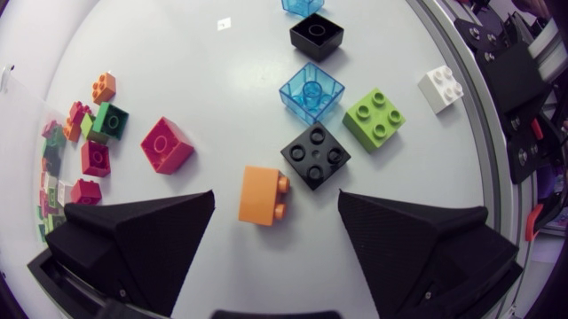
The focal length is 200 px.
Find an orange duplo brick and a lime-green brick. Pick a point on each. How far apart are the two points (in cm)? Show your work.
Orange duplo brick: pixel (264, 182), depth ≈ 10.7 cm
Lime-green brick: pixel (374, 119), depth ≈ 11.9 cm
Gap in the image plane ≈ 7.9 cm
Depth gap = 11.9 − 10.7 = 1.2 cm
Total distance = √(gap in the image plane² + depth gap²) = √(7.9² + 1.2²) = 8.0 cm
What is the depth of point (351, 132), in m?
0.136
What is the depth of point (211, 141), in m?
0.152
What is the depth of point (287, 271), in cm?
12.1
